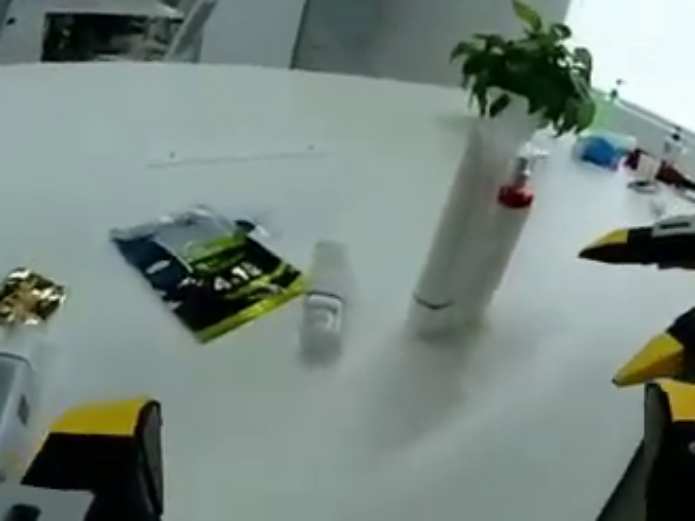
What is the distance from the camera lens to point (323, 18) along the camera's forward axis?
3.549 meters

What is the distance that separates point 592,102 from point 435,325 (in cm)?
94.2

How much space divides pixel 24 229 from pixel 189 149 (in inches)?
11.35

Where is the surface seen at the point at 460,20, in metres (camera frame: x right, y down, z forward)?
(0.736, -1.587, 2.602)

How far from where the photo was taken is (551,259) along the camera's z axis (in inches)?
21.66

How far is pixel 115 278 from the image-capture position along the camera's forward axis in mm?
341

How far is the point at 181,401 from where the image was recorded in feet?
0.878

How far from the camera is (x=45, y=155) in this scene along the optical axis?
47.2 cm

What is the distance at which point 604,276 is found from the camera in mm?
535

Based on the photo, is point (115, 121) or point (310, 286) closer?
point (310, 286)

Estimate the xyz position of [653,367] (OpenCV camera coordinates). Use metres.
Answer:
(0.190, 0.077, 0.233)

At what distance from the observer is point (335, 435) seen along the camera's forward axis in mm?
274

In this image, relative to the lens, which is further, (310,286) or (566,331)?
(566,331)

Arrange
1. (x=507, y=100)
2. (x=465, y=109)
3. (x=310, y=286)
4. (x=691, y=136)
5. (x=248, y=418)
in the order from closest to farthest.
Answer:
(x=248, y=418) → (x=310, y=286) → (x=507, y=100) → (x=465, y=109) → (x=691, y=136)

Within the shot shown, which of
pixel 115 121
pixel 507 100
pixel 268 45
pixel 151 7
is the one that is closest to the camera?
pixel 115 121

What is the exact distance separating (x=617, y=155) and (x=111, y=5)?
8.804 ft

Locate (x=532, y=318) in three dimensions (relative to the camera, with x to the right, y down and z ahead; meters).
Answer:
(0.184, 0.064, 0.425)

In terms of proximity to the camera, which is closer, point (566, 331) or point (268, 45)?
point (566, 331)

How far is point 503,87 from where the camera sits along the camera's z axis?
97.6cm

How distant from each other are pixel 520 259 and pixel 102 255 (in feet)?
1.523

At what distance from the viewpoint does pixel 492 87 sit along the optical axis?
996mm

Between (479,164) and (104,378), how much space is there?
0.958ft

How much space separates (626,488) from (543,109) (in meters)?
0.930
